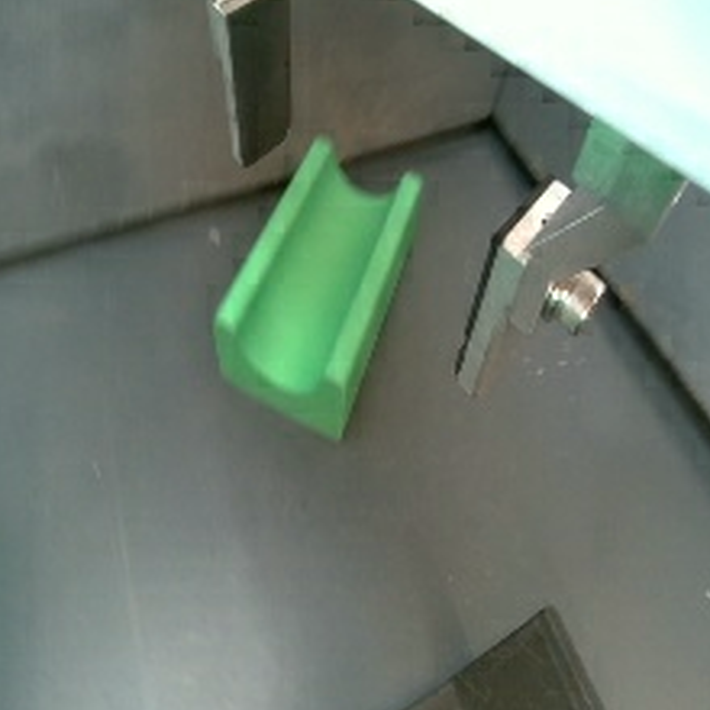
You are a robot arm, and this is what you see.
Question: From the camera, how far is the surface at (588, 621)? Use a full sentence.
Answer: From the lens, the surface at (588, 621) is about 19.9 centimetres away.

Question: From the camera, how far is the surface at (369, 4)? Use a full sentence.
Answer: From the lens, the surface at (369, 4) is about 28.3 centimetres away.

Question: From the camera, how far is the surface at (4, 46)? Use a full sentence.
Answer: From the lens, the surface at (4, 46) is about 22.7 centimetres away.

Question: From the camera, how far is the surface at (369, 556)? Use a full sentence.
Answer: From the lens, the surface at (369, 556) is about 20.2 centimetres away.

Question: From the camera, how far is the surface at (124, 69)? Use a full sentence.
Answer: From the lens, the surface at (124, 69) is about 24.6 centimetres away.

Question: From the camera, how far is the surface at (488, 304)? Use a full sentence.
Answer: From the lens, the surface at (488, 304) is about 11.6 centimetres away.

